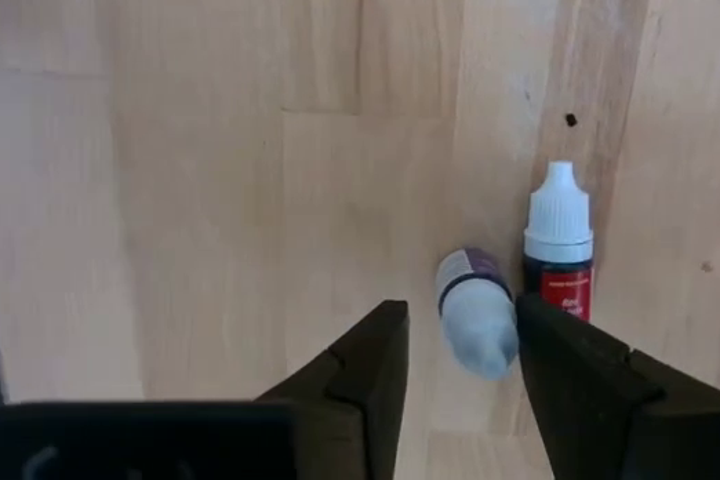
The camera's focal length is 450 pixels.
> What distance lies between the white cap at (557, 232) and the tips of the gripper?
The straight-line distance between the gripper tips and the white cap at (557, 232) is 0.032 m.
